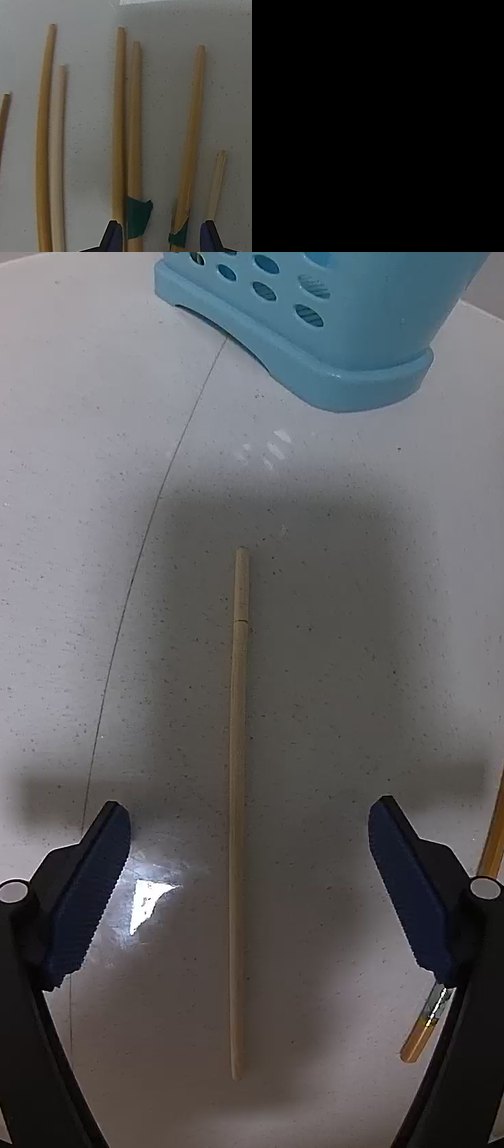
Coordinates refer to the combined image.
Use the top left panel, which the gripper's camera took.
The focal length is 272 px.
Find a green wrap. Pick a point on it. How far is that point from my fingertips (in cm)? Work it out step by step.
Where the fingertips would meet: at (165, 237), depth: about 12.9 cm
Green wrap: at (135, 211), depth: about 14.8 cm
Ahead = object depth - fingertip depth = 14.8 - 12.9 = 1.9 cm
Right of the fingertips: about -1.7 cm
Down from the fingertips: about -1.0 cm
Straight-line distance = sqrt(ahead^2 + right^2 + down^2) = sqrt(1.9^2 + (-1.7)^2 + (-1.0)^2) = 2.7 cm
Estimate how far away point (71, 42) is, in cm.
16.1
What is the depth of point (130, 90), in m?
0.155
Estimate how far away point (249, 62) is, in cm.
14.5
